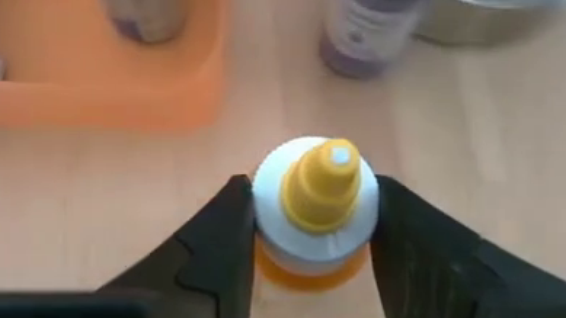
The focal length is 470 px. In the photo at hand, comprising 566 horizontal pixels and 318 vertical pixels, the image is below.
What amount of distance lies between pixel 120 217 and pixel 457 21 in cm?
16.3

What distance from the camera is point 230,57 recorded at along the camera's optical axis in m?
0.21

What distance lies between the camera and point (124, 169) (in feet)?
0.65

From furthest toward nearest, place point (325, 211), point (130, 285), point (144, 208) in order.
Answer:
point (144, 208) > point (325, 211) > point (130, 285)

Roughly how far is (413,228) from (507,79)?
0.16 metres

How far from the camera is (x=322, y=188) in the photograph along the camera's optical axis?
82 millimetres

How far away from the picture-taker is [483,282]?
0.07m

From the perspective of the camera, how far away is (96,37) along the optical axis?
209mm

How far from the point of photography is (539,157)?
206mm

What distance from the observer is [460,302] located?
67 millimetres

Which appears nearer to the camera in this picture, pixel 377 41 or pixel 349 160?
pixel 349 160

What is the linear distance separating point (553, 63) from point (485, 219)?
8.1 centimetres

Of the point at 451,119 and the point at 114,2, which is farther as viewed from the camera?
the point at 451,119

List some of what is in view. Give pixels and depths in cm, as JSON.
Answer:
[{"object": "yellow-capped orange bottle", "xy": [310, 209], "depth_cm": 8.7}]

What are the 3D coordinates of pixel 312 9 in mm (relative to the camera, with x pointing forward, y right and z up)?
(219, 14, 71)

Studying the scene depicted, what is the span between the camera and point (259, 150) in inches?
7.95

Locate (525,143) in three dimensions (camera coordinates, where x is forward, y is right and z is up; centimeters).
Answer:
(20.7, 10.5, 0.7)

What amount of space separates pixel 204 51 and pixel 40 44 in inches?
2.94
